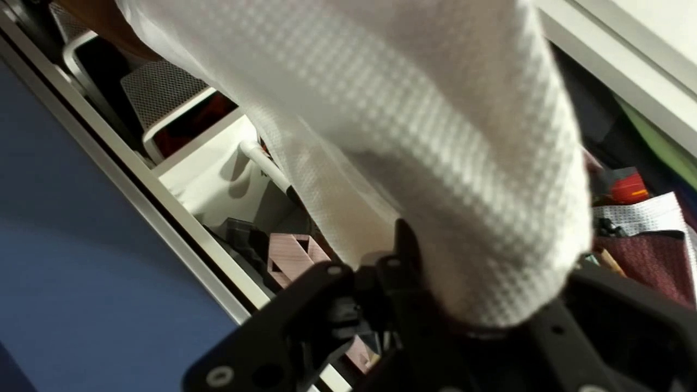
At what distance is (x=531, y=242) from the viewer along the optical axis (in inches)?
3.39

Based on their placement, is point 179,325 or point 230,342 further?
point 179,325

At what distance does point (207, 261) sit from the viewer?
1.560ft

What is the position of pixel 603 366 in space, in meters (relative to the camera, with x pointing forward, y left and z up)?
(0.075, -0.048, -0.032)

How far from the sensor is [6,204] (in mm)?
326

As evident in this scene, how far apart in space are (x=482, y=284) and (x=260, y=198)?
0.774 metres

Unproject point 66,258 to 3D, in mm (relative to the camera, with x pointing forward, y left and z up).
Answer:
(320, 227, -49)

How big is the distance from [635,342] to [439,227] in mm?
62

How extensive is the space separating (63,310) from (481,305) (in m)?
0.334

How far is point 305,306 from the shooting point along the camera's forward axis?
0.343 feet

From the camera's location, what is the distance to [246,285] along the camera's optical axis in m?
0.456

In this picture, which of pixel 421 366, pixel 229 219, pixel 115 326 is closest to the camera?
pixel 421 366

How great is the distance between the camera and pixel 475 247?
0.092m

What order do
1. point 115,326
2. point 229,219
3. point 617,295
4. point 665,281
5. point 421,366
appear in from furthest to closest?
point 229,219 → point 665,281 → point 115,326 → point 617,295 → point 421,366

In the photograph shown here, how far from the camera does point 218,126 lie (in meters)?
0.567

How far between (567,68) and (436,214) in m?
0.728

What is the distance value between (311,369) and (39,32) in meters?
0.718

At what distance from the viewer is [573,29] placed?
640mm

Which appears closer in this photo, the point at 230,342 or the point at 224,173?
the point at 230,342

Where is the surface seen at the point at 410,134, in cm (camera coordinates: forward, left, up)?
(8.7, -1.3, 1.4)

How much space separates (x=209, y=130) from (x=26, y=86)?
0.222 m

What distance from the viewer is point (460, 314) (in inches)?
3.87

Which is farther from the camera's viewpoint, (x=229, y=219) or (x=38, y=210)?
(x=229, y=219)
